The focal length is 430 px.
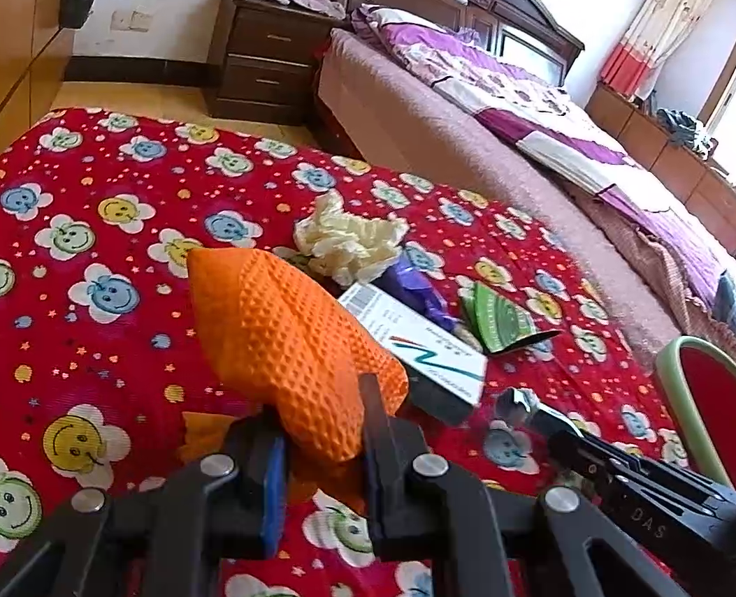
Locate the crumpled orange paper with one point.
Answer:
[293,357]

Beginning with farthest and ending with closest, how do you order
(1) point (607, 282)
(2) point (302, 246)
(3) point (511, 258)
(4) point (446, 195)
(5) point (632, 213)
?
(5) point (632, 213)
(1) point (607, 282)
(4) point (446, 195)
(3) point (511, 258)
(2) point (302, 246)

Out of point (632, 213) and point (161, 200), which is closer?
point (161, 200)

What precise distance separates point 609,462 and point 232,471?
0.20 metres

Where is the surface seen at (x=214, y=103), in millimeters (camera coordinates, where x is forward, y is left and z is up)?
(1498, 596, 770)

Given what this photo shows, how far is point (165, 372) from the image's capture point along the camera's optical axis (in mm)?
181

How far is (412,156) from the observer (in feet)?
3.78

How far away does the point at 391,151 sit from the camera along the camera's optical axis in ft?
4.03

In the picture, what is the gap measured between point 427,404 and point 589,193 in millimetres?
964

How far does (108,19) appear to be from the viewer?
1.26 meters

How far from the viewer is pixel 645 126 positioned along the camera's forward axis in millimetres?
2538

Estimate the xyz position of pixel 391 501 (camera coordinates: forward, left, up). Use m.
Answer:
(0.072, -0.005, -0.037)

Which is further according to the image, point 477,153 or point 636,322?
point 477,153

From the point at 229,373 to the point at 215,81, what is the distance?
69.02 inches

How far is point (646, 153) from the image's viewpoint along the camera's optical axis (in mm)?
2567

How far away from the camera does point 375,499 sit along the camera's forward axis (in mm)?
73

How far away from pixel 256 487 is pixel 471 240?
344 millimetres

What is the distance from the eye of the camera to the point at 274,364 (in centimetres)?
9.2
